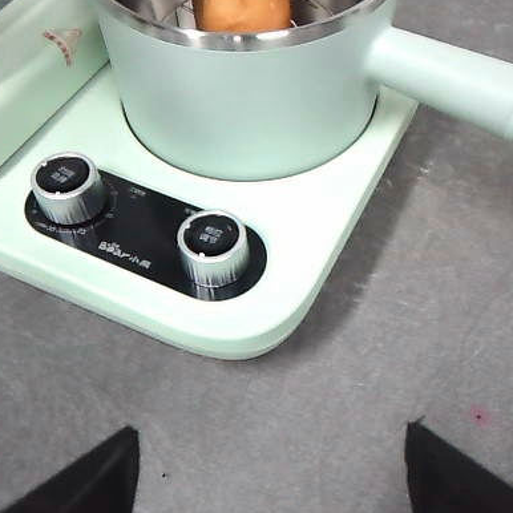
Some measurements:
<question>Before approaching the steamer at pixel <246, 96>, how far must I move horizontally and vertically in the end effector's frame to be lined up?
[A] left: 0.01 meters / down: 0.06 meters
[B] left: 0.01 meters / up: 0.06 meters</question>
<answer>B</answer>
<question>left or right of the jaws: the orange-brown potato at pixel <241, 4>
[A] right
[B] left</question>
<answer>B</answer>
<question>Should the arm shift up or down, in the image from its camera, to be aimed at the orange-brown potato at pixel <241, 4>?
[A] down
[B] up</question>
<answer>B</answer>
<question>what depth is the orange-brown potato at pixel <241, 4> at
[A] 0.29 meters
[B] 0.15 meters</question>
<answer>A</answer>
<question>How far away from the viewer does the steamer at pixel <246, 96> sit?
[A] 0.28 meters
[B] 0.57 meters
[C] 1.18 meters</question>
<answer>A</answer>
